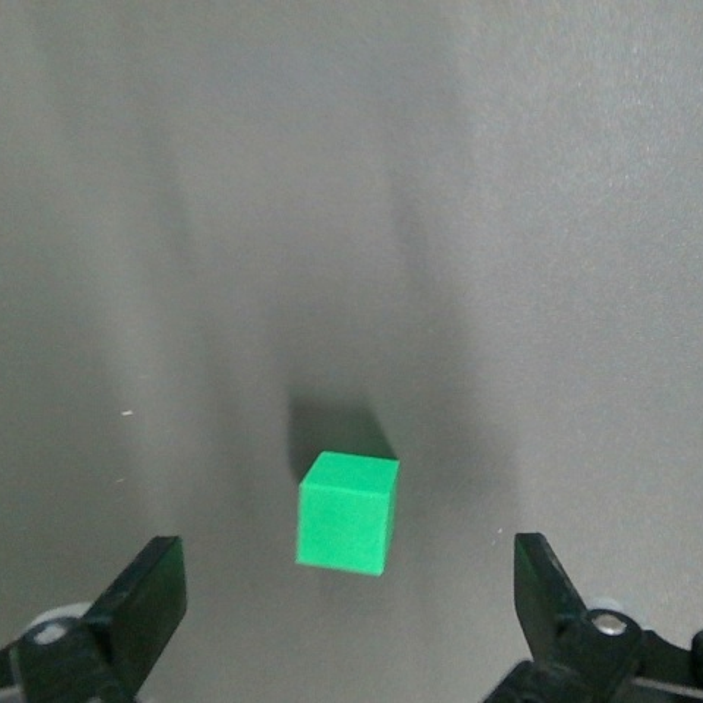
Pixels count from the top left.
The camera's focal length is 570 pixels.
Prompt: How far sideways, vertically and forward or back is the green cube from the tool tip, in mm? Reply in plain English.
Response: 5 mm left, 6 mm up and 56 mm forward, gripper frame.

